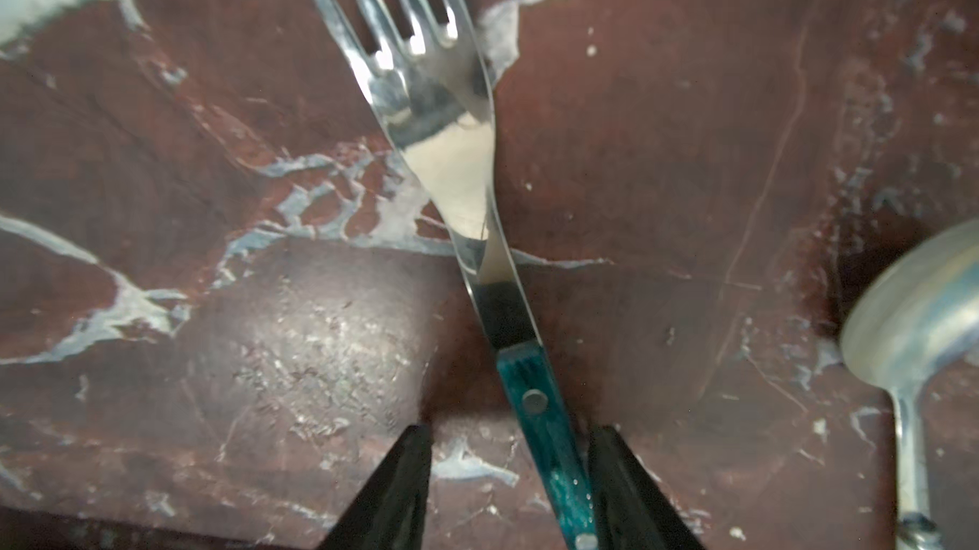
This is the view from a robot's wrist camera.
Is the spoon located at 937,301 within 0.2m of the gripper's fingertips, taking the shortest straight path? Yes
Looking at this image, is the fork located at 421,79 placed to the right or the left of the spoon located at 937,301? Left
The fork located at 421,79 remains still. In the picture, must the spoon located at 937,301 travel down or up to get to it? Up
